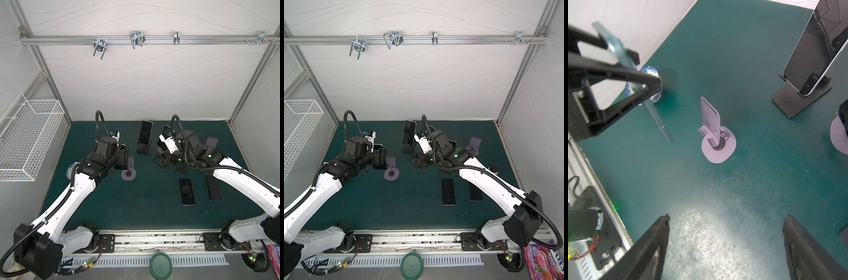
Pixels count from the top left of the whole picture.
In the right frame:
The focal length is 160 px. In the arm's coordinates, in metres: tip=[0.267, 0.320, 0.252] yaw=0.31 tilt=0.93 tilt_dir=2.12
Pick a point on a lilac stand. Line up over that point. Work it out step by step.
Lilac stand: pixel (711, 121)
Going straight down, the gripper lands at: (760, 214)
Error right in the image ≈ -0.065 m
Error up in the image ≈ 0.147 m
Image right, in the arm's axes = (cos(yaw), sin(yaw)) = (cos(0.31), sin(0.31)) = (0.952, 0.305)
Image up, in the arm's axes = (-sin(yaw), cos(yaw)) = (-0.305, 0.952)
Move = error right × image right + error up × image up = -0.065 × (0.952, 0.305) + 0.147 × (-0.305, 0.952) = (-0.107, 0.120) m
Target = tip + move = (0.267, 0.320) + (-0.107, 0.120) = (0.160, 0.440) m
Length of the move = √((-0.107)² + 0.120²) = 0.161 m
Lined up to begin with (within 0.02 m)? 0.161 ≥ 0.02, so no
